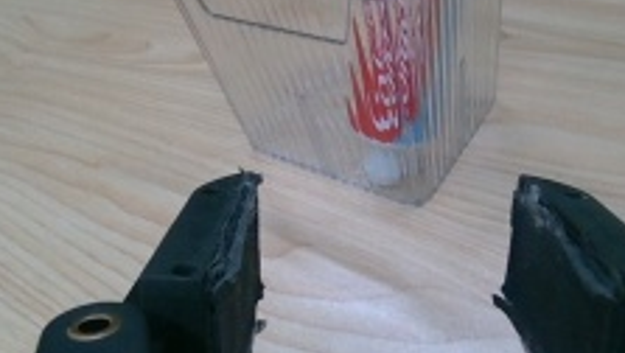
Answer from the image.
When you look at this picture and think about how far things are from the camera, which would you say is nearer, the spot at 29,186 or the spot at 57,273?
the spot at 57,273
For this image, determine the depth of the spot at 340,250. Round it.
25 centimetres
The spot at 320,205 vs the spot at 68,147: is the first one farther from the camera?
no
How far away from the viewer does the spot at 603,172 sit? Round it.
25 centimetres
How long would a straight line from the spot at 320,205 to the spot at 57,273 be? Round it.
13 centimetres
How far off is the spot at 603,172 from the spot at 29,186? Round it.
29 centimetres
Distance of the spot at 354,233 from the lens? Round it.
26 centimetres
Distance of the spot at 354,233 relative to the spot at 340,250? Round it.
1 centimetre
